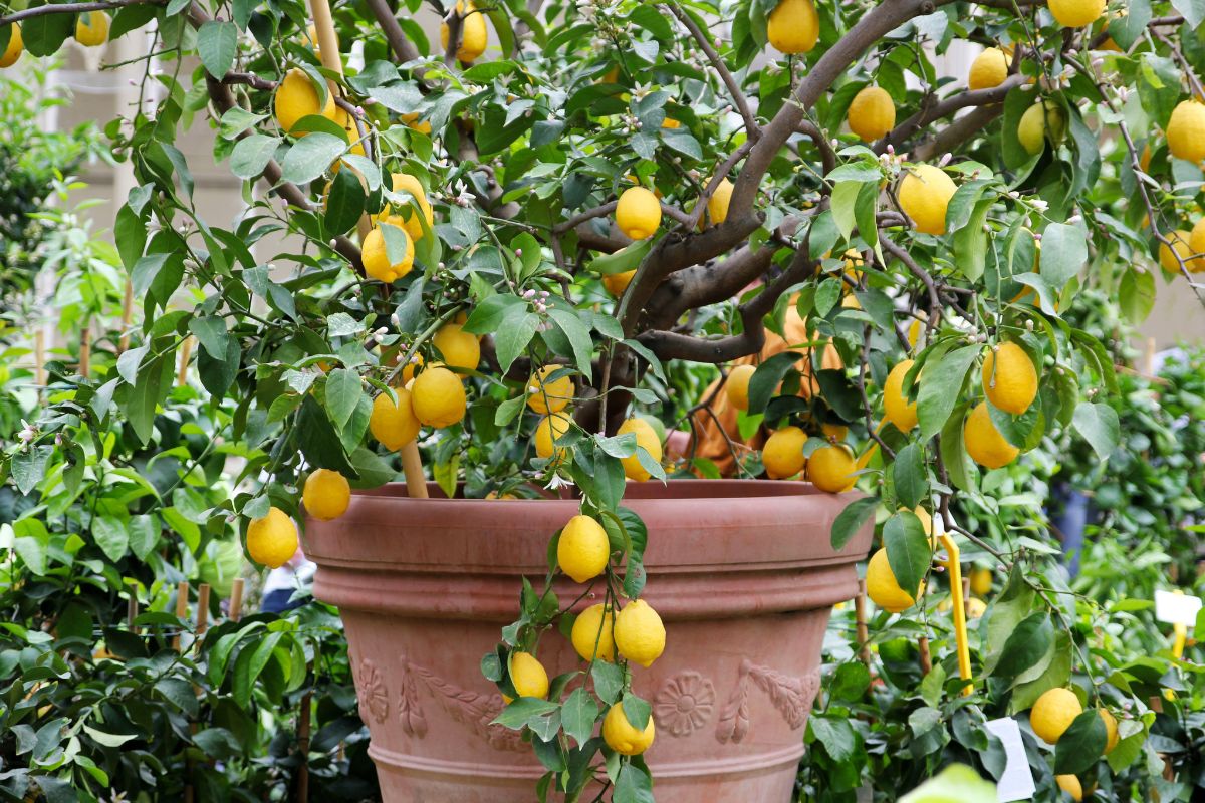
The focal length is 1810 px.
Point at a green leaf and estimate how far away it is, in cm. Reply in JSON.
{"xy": [942, 387], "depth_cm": 173.5}
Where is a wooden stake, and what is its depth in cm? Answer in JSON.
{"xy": [862, 622], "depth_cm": 258.6}
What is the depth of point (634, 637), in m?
1.81
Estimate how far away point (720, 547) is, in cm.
202.9
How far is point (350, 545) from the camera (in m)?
2.08
